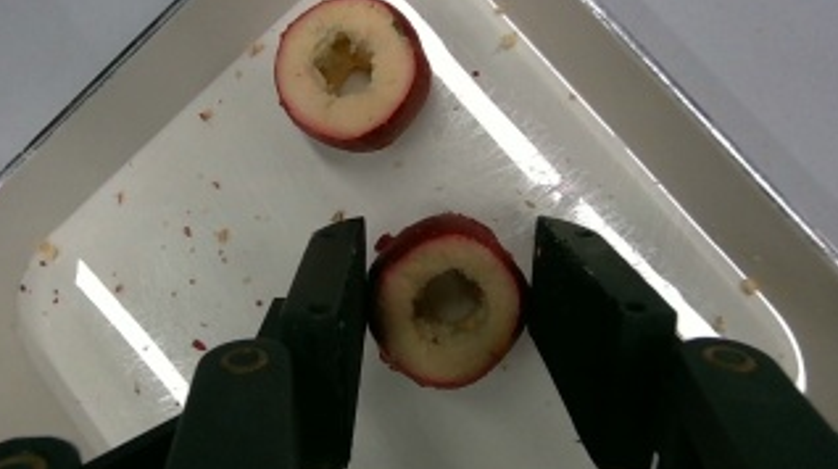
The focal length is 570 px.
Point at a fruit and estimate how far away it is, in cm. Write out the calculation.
Pixel: (351, 72)
Opposite edges: (297, 18), (403, 124)
Span in the image = sqrt((403 - 297)**2 + (124 - 18)**2) = 150 px
Physical span ~ 2.8 cm
Distance from the camera = focal length * physical span / span in the image = 570 * 2.8 / 150 = 10.6 cm
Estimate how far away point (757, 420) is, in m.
0.056
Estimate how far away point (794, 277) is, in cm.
9.8
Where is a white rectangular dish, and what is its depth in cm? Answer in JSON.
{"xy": [114, 259], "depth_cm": 13.1}
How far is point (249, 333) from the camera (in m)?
0.125
